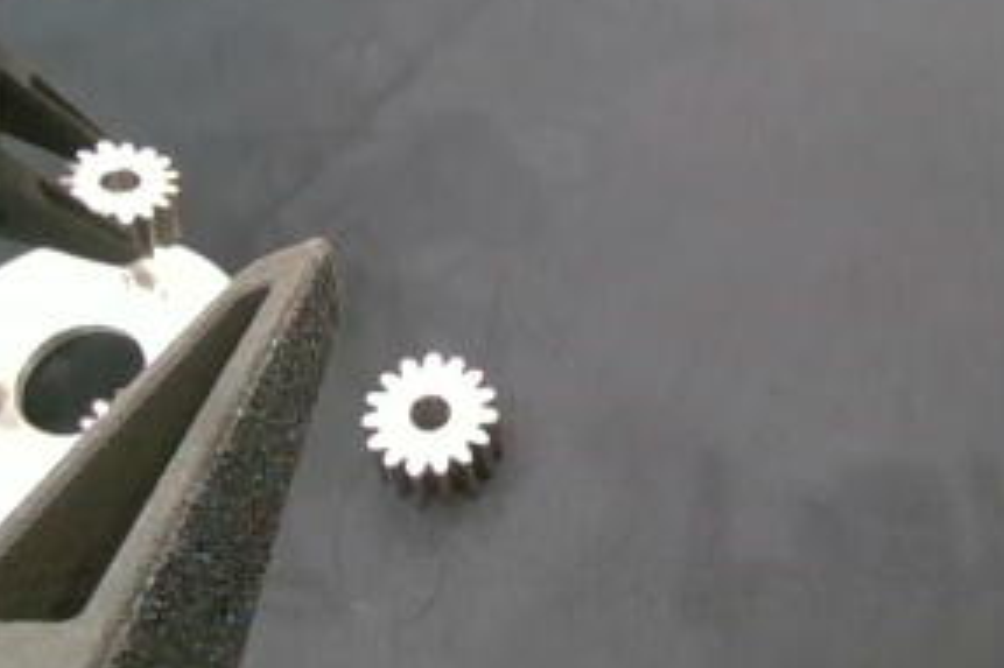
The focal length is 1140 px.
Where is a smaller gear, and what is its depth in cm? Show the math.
Location: (435, 424)
Endpoints: (422, 363), (445, 497)
Size in the image = √((445 - 422)² + (497 - 363)²) = 136 px
Real size ≈ 5.3 cm
Depth = focal length × real size / size in the image = 1140 × 5.3 / 136 = 44.4 cm
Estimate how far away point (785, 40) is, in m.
0.582
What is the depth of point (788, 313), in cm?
49.8
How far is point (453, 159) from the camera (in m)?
0.532
